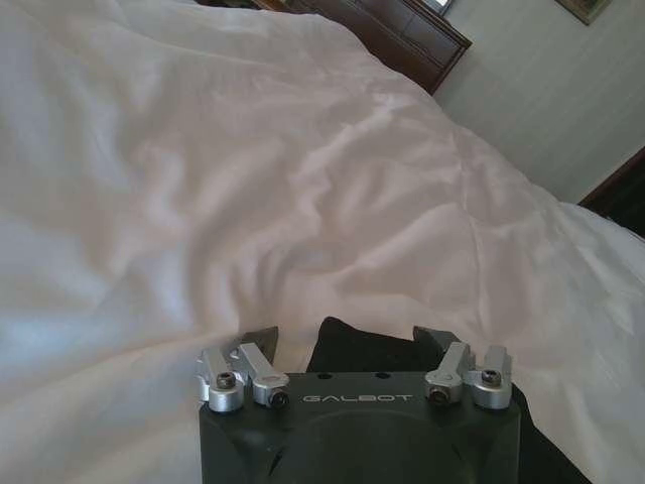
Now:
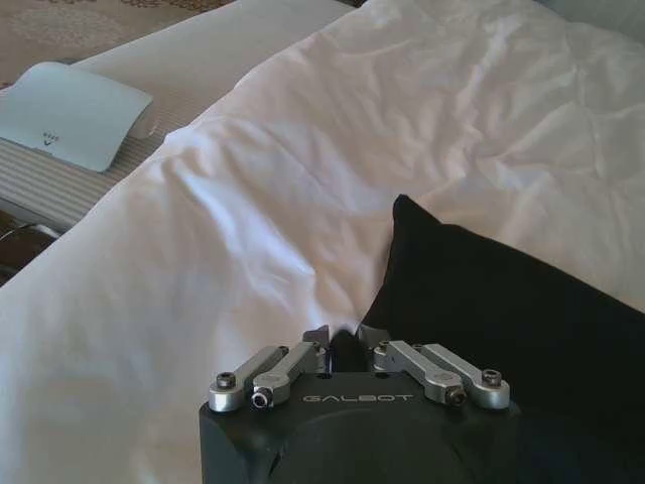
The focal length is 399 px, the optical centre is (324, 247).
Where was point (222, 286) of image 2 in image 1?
out of view
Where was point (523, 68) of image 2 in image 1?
[406, 147]
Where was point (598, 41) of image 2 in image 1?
[478, 149]
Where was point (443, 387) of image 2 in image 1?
moved
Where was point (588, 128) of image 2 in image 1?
[471, 243]
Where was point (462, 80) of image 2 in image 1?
[323, 135]
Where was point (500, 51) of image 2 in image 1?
[383, 121]
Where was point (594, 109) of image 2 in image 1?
[476, 218]
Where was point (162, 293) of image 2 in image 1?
out of view
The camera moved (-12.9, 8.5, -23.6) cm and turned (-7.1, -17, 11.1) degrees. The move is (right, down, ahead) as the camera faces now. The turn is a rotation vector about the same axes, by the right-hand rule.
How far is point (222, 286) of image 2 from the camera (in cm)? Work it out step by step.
In image 1: out of view, so can't triangulate
Depth ≈ 27.9 cm
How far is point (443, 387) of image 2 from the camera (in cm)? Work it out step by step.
In image 1: it moved, so can't triangulate
Depth ≈ 11.8 cm
